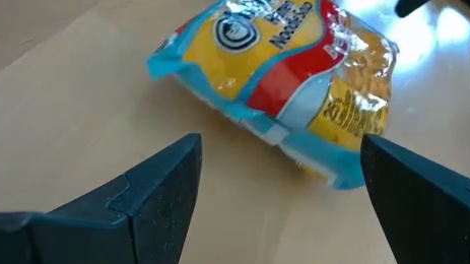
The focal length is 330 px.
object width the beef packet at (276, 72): 11 cm
